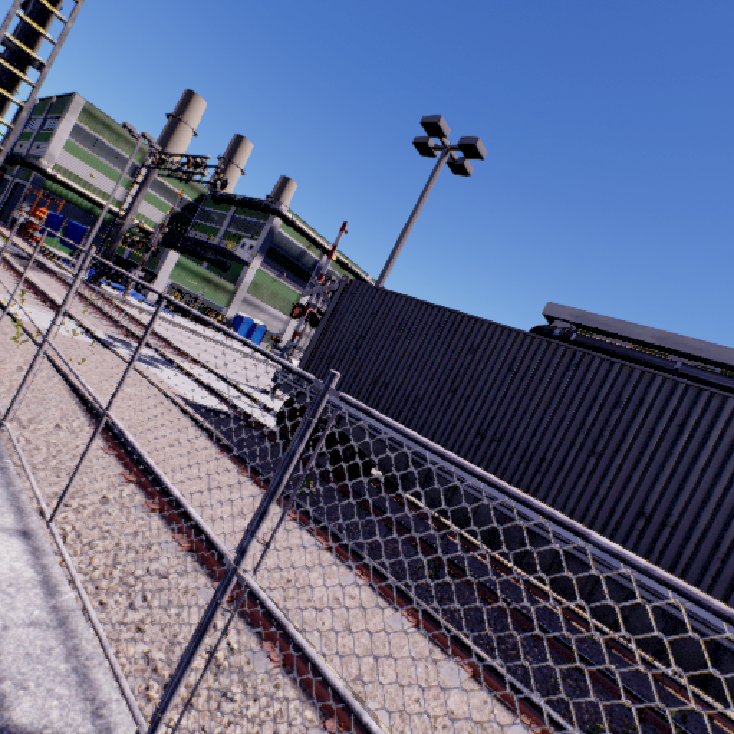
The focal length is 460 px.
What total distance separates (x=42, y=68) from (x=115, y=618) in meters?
11.2

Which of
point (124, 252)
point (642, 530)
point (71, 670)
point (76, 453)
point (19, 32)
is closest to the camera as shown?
point (71, 670)

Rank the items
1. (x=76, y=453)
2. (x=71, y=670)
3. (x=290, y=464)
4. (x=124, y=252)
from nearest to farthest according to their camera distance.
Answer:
(x=290, y=464), (x=71, y=670), (x=76, y=453), (x=124, y=252)

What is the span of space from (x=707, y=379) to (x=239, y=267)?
4313 cm

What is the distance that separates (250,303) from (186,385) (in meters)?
40.1

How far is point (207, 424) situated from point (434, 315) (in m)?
4.80

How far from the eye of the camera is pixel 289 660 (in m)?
3.32

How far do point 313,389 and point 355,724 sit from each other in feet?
24.4

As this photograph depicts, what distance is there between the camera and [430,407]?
325 inches

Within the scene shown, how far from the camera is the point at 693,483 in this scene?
573cm

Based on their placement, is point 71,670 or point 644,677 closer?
point 71,670

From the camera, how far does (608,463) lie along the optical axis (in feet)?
20.9

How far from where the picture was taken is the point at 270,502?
7.63 ft

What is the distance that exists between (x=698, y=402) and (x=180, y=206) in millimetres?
61881

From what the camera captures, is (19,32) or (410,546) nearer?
(410,546)

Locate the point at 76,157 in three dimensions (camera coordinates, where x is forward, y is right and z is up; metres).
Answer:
(48.69, -30.24, 21.81)

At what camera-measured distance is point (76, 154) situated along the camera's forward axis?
159 feet

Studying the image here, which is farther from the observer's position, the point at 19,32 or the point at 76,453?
the point at 19,32

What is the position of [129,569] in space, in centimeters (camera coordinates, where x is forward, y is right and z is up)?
(364, -190, -163)

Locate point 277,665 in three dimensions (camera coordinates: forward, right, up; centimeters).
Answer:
(324, -64, -215)

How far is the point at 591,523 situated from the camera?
6236 mm

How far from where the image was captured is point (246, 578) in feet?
7.38

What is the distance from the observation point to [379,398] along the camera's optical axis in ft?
29.4
